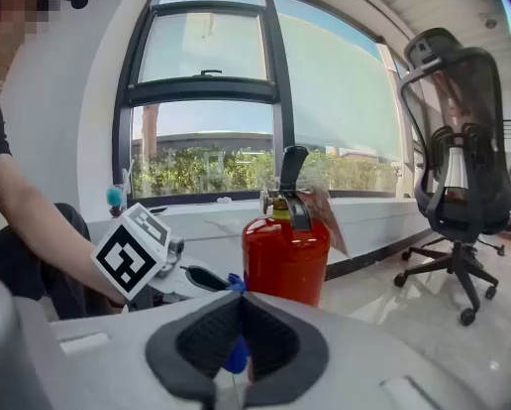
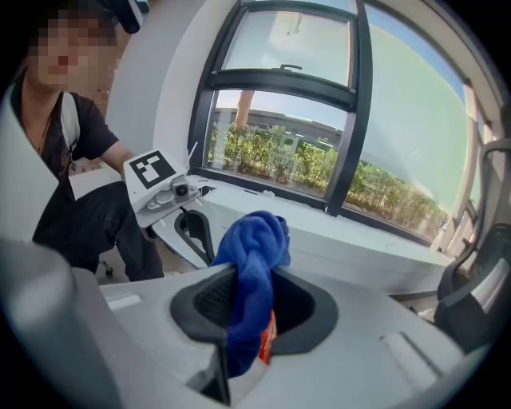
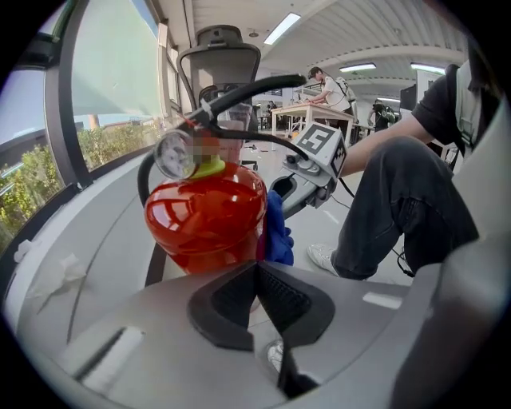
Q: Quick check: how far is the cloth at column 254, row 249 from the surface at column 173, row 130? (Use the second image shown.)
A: approximately 77.2 centimetres
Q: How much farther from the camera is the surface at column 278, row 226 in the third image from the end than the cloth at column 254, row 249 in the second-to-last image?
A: 8.9 centimetres
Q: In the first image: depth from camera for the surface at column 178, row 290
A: approximately 13.7 centimetres
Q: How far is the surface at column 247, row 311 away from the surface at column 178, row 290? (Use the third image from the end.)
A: approximately 9.7 centimetres
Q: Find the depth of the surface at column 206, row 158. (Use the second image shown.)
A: approximately 80.4 centimetres
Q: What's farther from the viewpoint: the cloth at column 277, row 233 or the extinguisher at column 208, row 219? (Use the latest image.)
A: the cloth
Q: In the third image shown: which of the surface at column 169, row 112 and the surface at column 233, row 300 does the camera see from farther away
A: the surface at column 169, row 112
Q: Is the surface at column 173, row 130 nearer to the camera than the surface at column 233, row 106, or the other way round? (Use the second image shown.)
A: the surface at column 173, row 130
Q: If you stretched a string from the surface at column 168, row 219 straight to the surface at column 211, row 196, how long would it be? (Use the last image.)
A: approximately 3.8 centimetres
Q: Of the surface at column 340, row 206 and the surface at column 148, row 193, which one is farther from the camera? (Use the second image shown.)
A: the surface at column 340, row 206
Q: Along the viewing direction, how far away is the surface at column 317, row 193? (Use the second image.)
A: approximately 69.8 centimetres
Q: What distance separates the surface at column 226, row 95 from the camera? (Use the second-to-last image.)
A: approximately 62.6 centimetres
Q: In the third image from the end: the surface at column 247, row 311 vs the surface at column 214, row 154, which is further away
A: the surface at column 214, row 154
